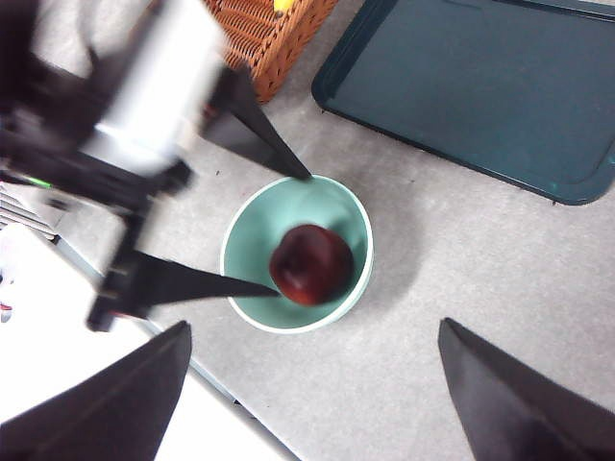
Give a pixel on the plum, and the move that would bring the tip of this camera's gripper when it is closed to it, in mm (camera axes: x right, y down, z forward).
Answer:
(311,264), offset (-3, -5, 175)

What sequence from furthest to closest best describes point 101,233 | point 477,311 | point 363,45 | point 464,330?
point 101,233 → point 363,45 → point 477,311 → point 464,330

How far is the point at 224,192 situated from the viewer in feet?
1.404

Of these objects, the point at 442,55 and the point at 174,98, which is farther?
the point at 442,55

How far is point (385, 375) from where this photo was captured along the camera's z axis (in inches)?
12.38

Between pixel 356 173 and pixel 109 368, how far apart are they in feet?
1.010

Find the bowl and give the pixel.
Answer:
[253,219]

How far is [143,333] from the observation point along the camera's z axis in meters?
0.407

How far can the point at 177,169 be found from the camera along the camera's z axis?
9.22 inches

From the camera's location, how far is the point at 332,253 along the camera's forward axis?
12.07 inches

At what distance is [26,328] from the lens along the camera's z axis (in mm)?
464

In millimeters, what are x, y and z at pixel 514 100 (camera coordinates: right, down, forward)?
(158, -103, 345)

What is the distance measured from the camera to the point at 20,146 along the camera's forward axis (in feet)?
0.617

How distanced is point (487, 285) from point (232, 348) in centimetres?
21.0

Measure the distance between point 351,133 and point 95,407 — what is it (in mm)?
347

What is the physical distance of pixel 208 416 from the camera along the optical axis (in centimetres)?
35.5

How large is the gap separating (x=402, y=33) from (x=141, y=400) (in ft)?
1.324

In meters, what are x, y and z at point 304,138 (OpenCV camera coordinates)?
(-0.011, -0.087, 0.414)

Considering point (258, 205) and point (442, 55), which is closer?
point (258, 205)
